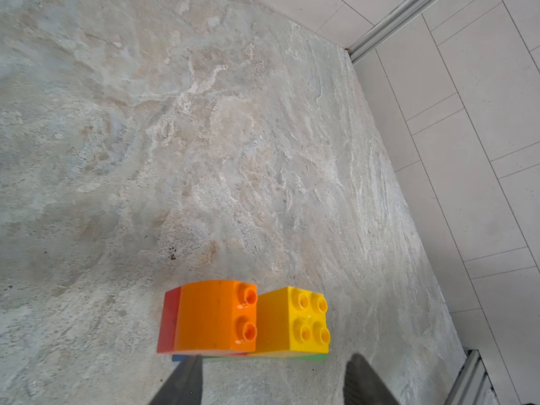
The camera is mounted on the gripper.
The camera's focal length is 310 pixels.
Q: Are the gripper and the orange brick @ [215, 315] aligned to within 3 centimeters? Format: JSON
A: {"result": false}
Q: Are the gripper and the yellow brick @ [293, 321] aligned to within 2 centimeters? Format: JSON
A: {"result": false}
Q: From the camera, how far is the orange brick @ [215, 315] (cm)? A rough figure will do. Format: JSON
A: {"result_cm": 15}
